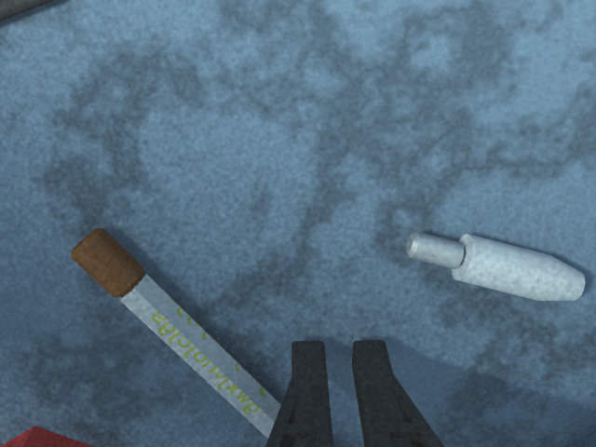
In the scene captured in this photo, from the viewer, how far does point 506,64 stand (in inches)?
4.16

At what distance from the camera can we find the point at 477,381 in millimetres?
134

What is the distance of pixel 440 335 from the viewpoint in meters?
0.129

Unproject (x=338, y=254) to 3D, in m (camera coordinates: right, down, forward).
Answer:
(0.009, 0.007, 0.121)

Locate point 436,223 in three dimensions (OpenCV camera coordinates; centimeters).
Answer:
(2.8, 0.0, 11.8)

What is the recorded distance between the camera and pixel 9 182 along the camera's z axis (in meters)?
0.115

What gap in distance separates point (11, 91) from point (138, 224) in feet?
0.112

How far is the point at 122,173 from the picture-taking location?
114 mm

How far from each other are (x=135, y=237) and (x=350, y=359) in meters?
0.055

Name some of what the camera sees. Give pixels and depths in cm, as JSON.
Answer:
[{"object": "plug", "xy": [500, 266], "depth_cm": 11.2}, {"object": "pencil", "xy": [174, 326], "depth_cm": 11.9}]

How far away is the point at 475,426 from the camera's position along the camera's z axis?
5.47 inches

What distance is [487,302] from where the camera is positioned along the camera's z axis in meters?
0.125

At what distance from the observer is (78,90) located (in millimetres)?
108
